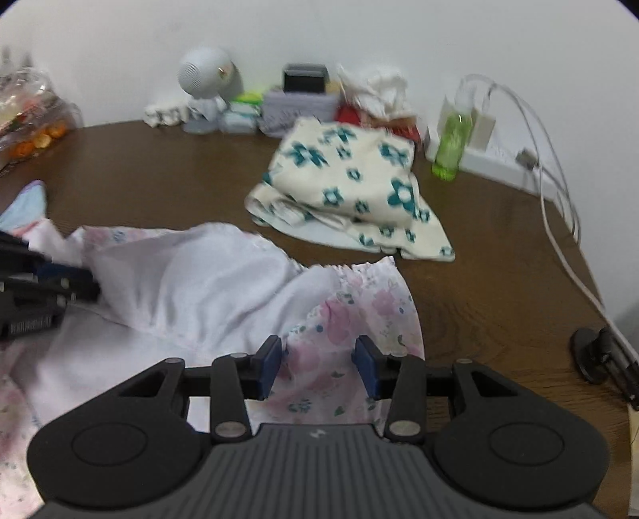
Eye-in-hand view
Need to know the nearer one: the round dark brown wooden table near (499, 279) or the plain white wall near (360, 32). round dark brown wooden table
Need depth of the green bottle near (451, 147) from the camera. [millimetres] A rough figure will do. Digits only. 310
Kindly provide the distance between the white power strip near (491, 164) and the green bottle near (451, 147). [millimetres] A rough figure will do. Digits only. 78
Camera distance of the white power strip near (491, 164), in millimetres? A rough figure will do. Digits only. 336
